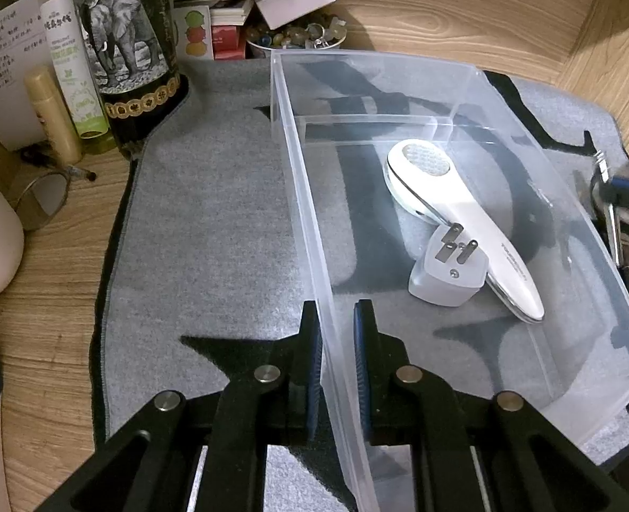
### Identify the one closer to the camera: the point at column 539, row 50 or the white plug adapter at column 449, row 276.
the white plug adapter at column 449, row 276

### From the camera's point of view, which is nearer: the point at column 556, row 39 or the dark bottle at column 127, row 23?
the dark bottle at column 127, row 23

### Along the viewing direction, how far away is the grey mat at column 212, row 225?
approximately 20.5 centimeters

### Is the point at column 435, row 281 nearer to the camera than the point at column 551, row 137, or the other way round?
the point at column 435, row 281

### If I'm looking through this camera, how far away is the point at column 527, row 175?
approximately 18.0 centimeters

